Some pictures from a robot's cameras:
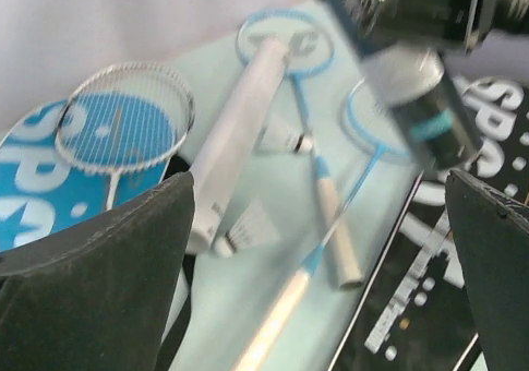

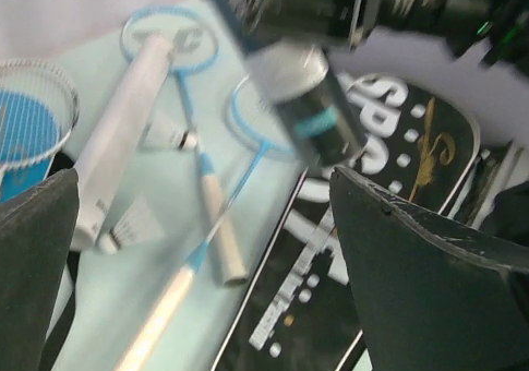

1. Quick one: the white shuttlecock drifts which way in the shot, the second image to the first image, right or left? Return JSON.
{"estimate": "right"}
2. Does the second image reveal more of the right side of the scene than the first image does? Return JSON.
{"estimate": "yes"}
